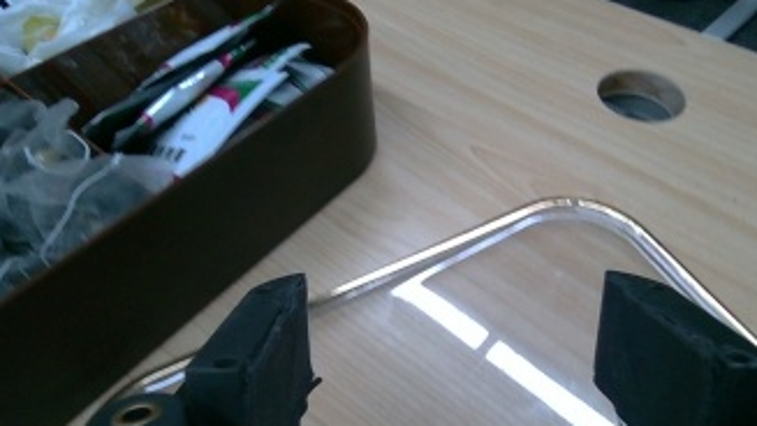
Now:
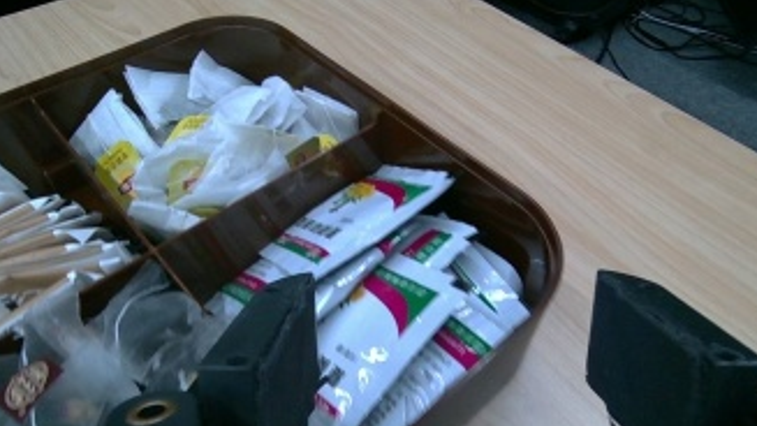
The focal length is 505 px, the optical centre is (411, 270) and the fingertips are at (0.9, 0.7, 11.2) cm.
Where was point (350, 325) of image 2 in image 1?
[194, 121]
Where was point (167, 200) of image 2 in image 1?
[24, 53]
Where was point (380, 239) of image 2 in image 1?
[214, 48]
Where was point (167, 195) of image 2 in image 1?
[25, 51]
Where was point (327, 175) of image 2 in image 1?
[183, 34]
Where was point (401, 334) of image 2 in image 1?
[232, 112]
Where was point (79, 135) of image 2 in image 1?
out of view
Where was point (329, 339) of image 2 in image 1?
[177, 135]
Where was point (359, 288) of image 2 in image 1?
[204, 95]
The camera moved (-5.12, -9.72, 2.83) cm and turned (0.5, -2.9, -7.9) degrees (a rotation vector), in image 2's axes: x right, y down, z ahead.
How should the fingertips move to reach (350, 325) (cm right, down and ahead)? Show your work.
Match in image 1: (194, 121)
Lens distortion: small
Corrected for the turn = (194, 121) rotated by (-0.5, 2.9, 7.9) degrees = (246, 103)
Parallax in y = 103 - 325 = -222 px
Pixels from centre = 103 - 270 = -167 px
Depth = (focal length × move down - pixels from centre × move ahead) / parallax = (505 × (-9.72) - (-167) × 2.83) / (-222) = (-4908.6 - (-472.61)) / (-222) = -4435.99 / (-222) = 20.0 cm
Right of the camera = (x - centre x) × depth / focal length = (350 - 411) × 20.0 / 505 = -2.4 cm
Down from the camera = (y - centre y) × depth / focal length = (325 - 270) × 20.0 / 505 = 2.2 cm
From the fingertips = (right, down, depth) - fingertips = (-2.4, 2.2, 20.0) - (0.9, 0.7, 11.2) = (-3.3, 1.5, 8.8) cm
Between the fingers? no
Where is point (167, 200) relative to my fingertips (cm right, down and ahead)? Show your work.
Match in image 1: (24, 53)
Lens distortion: small
Corrected for the turn = (24, 53) rotated by (-0.5, 2.9, 7.9) degrees = (96, 18)
Parallax in y = 18 - 200 = -182 px
Pixels from centre = 18 - 270 = -252 px
Depth = (focal length × move down - pixels from centre × move ahead) / parallax = (505 × (-9.72) - (-252) × 2.83) / (-182) = (-4908.6 - (-713.16)) / (-182) = -4195.44 / (-182) = 23.1 cm
Right of the camera = (x - centre x) × depth / focal length = (167 - 411) × 23.1 / 505 = -11.2 cm
Down from the camera = (y - centre y) × depth / focal length = (200 - 270) × 23.1 / 505 = -3.2 cm
From the fingertips = (right, down, depth) - fingertips = (-11.2, -3.2, 23.1) - (0.9, 0.7, 11.2) = (-12.1, -3.9, 11.9) cm
Between the fingers? no
